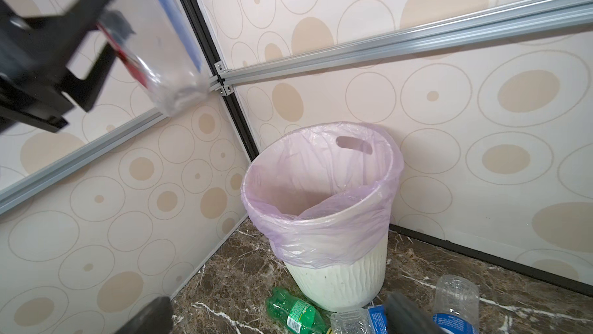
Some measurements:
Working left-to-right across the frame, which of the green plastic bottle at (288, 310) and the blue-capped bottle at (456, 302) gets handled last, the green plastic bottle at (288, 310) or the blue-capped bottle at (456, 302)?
the blue-capped bottle
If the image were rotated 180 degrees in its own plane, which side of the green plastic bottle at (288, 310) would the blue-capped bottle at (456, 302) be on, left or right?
left
